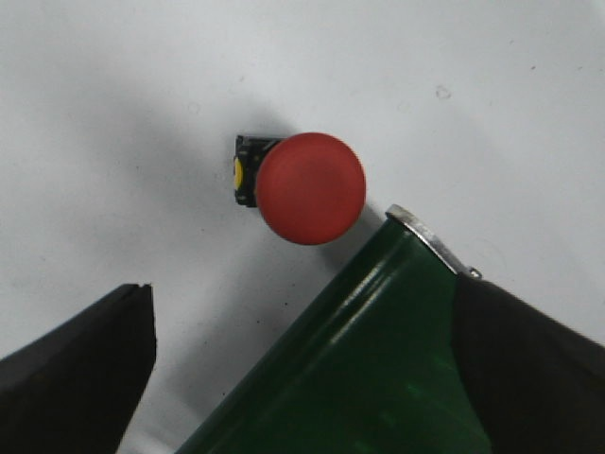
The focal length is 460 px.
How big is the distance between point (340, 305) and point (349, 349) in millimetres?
17

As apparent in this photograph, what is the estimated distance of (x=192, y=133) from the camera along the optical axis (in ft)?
0.71

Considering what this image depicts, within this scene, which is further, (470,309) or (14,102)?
(14,102)

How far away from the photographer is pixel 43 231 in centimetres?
20.6

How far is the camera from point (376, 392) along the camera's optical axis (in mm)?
183

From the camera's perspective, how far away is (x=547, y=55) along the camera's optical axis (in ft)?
0.85

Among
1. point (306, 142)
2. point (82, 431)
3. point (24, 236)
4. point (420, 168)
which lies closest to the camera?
point (82, 431)

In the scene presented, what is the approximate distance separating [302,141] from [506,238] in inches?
6.81

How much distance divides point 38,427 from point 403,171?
0.21 metres

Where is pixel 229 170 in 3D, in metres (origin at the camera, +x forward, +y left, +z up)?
(0.223, 0.036, 0.018)

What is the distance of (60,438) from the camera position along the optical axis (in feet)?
0.24

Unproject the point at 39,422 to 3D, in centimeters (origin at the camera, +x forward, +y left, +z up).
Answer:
(6.8, 3.8, -3.1)

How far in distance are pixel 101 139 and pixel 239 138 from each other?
6.0cm

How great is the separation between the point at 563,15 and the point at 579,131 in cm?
6.6

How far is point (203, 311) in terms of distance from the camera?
232 mm

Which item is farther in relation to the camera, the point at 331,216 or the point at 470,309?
the point at 331,216

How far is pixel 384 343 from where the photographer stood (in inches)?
7.08

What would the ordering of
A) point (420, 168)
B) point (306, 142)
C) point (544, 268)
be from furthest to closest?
point (544, 268), point (420, 168), point (306, 142)

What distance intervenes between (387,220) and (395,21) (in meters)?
0.11

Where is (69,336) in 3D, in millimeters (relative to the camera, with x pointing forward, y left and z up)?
(85, 42, -23)

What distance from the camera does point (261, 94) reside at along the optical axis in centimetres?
22.1

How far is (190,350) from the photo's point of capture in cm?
23.4

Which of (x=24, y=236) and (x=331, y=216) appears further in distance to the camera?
(x=24, y=236)
